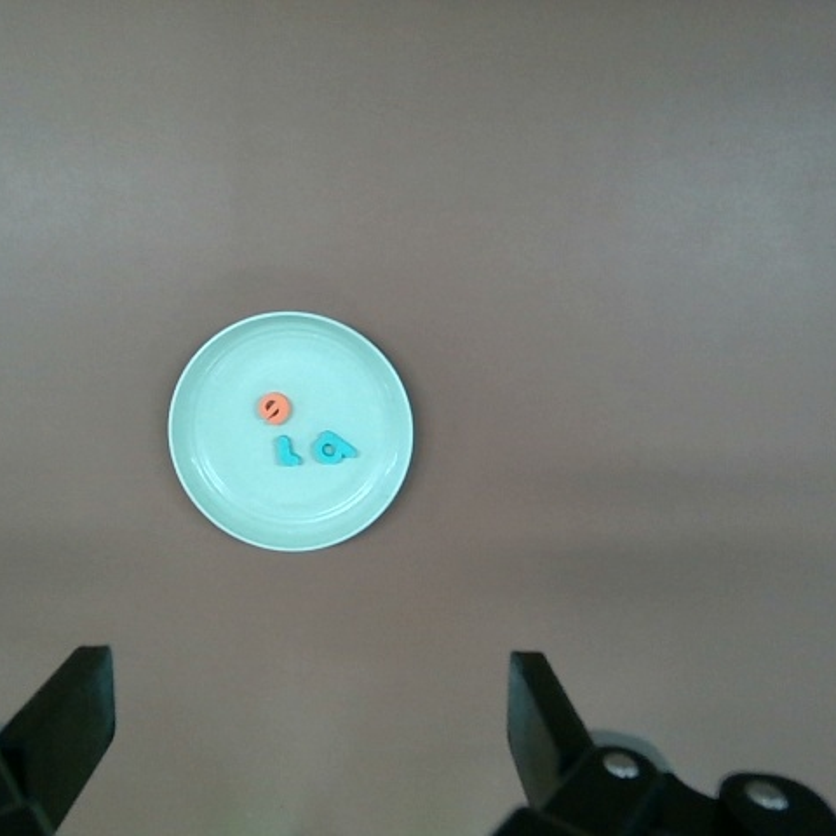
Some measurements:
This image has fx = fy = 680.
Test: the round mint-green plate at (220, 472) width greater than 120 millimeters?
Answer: yes
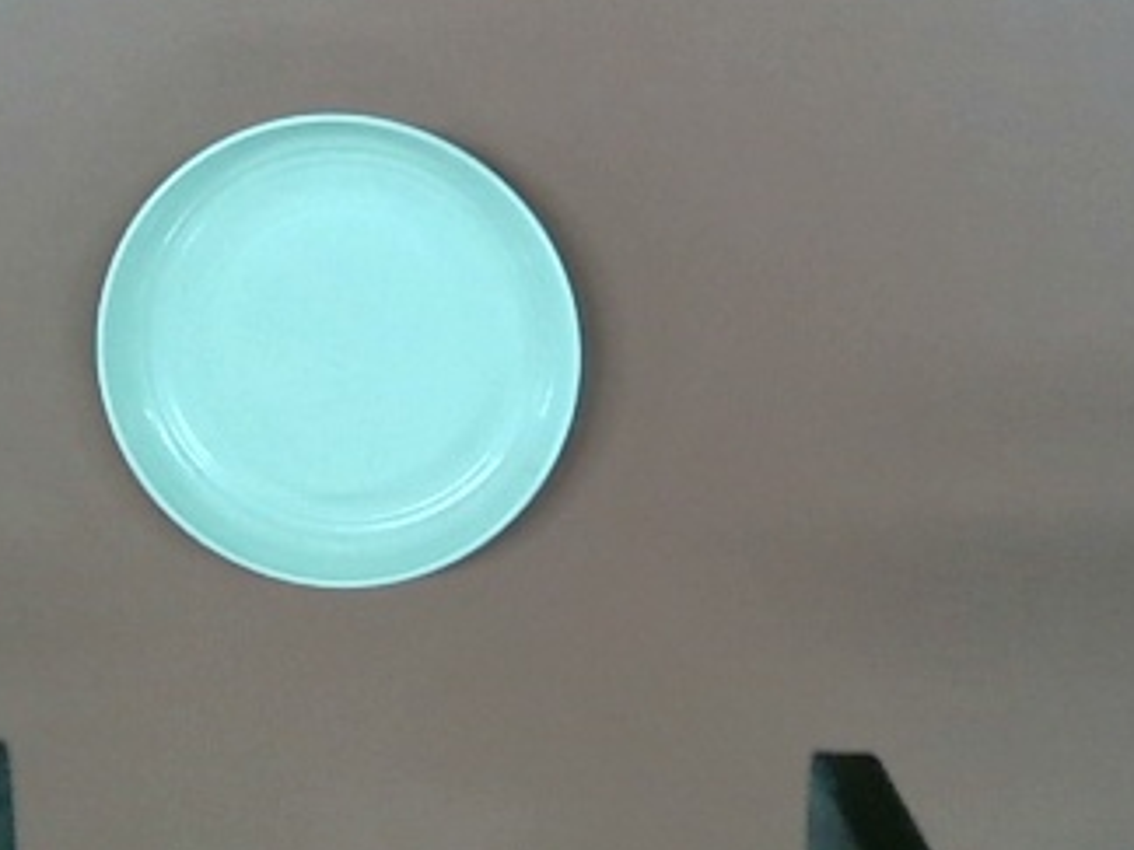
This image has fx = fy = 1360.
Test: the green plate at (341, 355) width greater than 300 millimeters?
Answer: no
